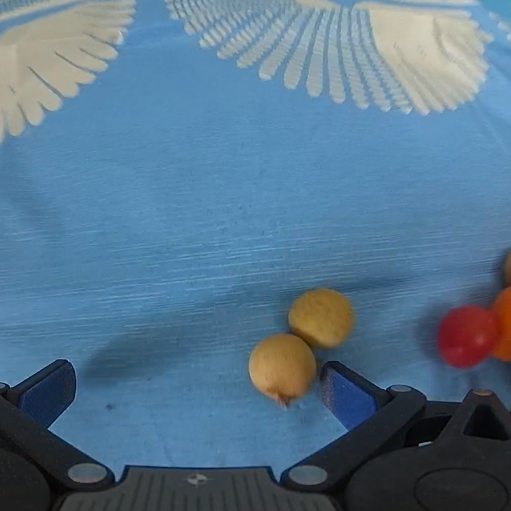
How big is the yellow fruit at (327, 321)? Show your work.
Real span ≈ 2.4 cm
Opposite edges: (297, 298), (347, 336)
Apparent span = √((347 − 297)² + (336 − 298)²) = 63 px
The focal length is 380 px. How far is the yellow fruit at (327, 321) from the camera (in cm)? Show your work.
Depth = focal length × real span / apparent span = 380 × 2.4 / 63 = 14.5 cm
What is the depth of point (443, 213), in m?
0.163
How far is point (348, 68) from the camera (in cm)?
19.8
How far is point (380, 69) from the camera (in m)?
0.196
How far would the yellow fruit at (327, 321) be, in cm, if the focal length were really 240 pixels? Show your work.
Depth = focal length × real span / apparent span = 240 × 2.4 / 63 = 9.1 cm
